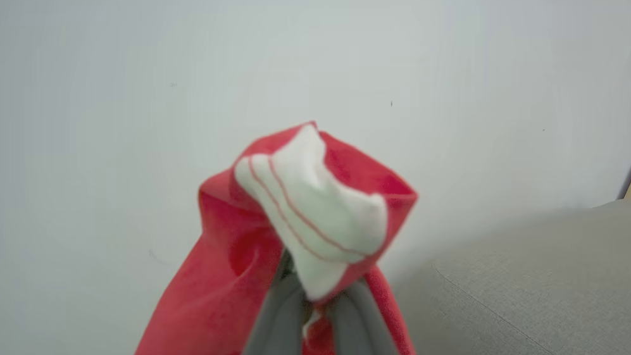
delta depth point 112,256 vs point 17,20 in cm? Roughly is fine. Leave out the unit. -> 11
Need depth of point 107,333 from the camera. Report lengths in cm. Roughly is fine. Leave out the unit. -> 44
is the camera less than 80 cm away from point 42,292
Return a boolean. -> true
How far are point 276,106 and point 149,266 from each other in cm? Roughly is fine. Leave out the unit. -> 30
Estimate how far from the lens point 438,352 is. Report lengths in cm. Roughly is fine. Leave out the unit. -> 51
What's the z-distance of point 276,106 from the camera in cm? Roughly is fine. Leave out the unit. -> 47
